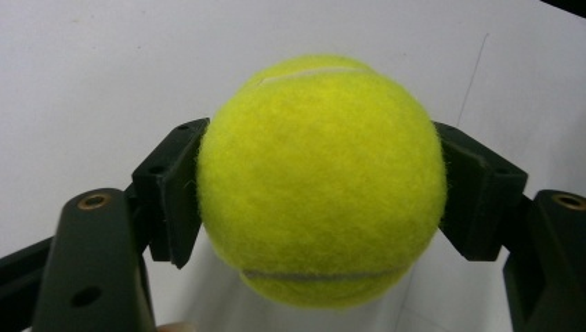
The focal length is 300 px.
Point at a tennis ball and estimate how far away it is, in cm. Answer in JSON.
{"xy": [322, 169], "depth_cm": 6.8}
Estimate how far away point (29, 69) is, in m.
0.148
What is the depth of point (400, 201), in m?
0.070
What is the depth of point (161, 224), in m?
0.077
